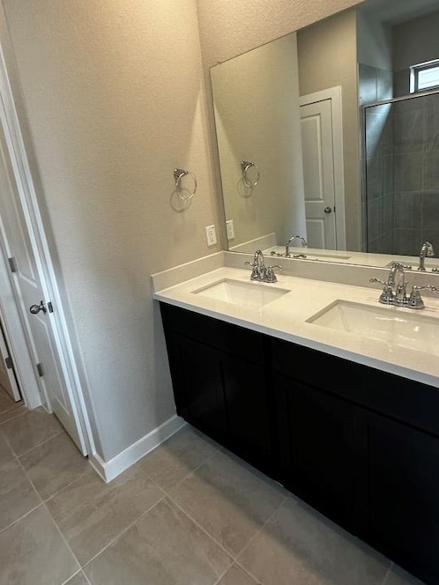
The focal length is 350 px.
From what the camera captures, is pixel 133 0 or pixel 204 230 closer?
pixel 133 0

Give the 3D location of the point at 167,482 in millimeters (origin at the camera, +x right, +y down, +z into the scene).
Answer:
(-266, 932, 1837)

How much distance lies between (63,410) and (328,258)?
1733mm

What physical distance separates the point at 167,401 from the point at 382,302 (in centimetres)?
127

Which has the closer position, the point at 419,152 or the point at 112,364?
the point at 419,152

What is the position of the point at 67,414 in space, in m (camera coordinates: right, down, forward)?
(-0.87, 0.69, 2.04)

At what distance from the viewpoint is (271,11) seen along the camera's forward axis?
1.50 metres

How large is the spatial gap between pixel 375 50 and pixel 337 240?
0.79 m

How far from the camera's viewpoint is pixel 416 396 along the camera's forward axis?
1.08 metres

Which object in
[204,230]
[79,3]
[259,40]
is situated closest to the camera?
[79,3]

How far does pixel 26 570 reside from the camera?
1.49 metres

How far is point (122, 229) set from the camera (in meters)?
1.64

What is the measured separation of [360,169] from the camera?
151 cm

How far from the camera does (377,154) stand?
4.72ft

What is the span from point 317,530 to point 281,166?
5.41 ft

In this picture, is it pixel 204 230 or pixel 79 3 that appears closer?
pixel 79 3

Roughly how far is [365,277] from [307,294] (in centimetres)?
27

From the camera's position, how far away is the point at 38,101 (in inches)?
50.7

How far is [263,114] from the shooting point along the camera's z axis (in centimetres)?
177

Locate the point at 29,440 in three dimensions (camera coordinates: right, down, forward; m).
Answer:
(-1.16, 0.89, 2.17)

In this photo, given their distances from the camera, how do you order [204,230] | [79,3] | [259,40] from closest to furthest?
[79,3]
[259,40]
[204,230]

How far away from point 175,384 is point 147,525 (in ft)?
2.15

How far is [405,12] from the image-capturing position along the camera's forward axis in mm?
1224
